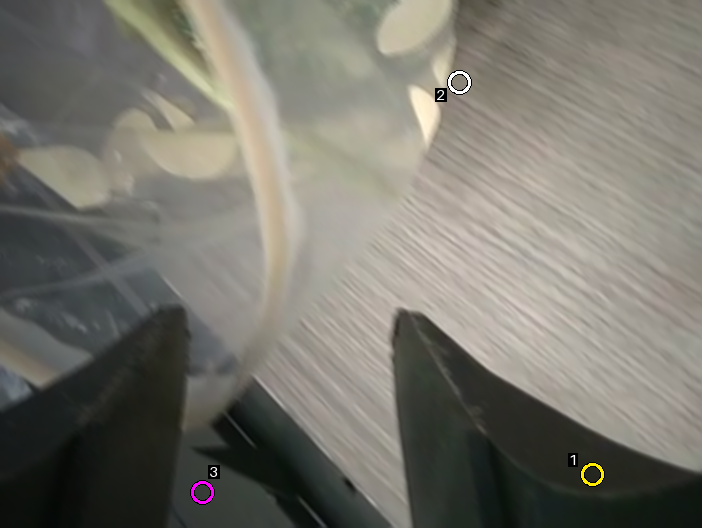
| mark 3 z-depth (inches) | 15.1 |
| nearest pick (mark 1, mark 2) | mark 1 |
